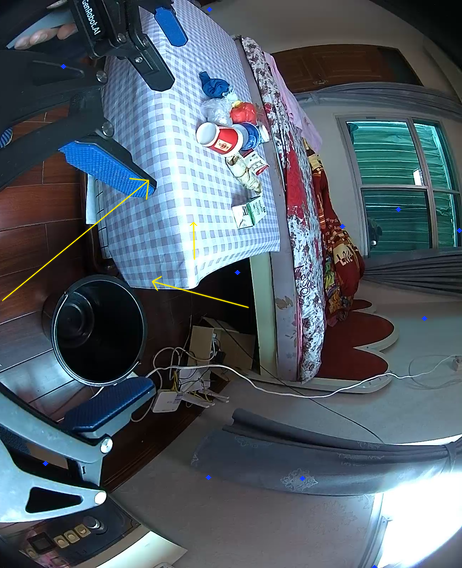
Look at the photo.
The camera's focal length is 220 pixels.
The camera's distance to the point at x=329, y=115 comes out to 156.8 cm.
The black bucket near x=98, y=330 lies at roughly 57.6 cm from the camera.
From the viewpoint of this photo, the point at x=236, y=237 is 47.8 cm away.
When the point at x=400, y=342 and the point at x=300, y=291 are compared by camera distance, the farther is the point at x=400, y=342.
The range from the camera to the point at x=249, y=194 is 56.3 cm.
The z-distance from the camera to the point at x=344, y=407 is 77.6 cm.
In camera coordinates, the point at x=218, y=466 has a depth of 48.3 cm.
